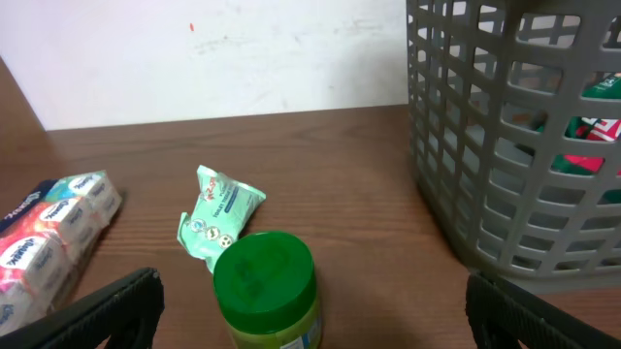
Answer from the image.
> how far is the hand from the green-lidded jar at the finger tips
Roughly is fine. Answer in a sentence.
The green-lidded jar sits 12 cm from the gripper's fingertips.
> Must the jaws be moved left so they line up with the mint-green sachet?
Yep
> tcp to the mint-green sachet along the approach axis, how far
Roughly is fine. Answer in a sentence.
The axial distance from the jaws to the mint-green sachet is 22 cm.
